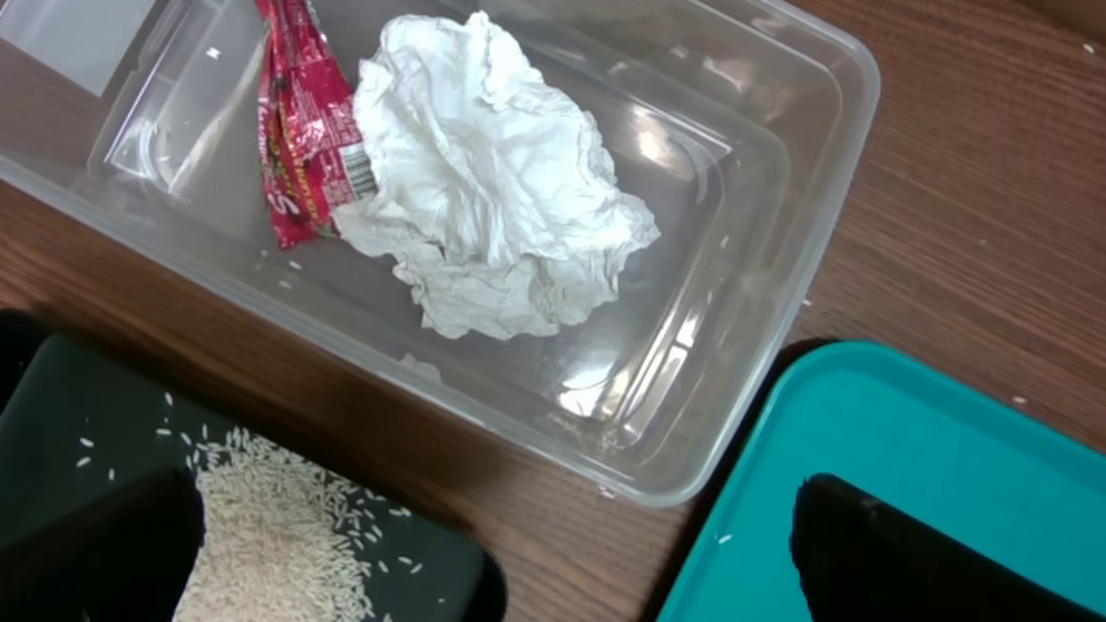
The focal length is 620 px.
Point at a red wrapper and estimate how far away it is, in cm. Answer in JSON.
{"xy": [312, 154], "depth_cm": 29.7}
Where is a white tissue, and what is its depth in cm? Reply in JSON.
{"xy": [504, 219], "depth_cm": 28.8}
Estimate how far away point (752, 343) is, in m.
0.220
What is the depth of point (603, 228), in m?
0.296
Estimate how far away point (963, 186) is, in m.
0.333
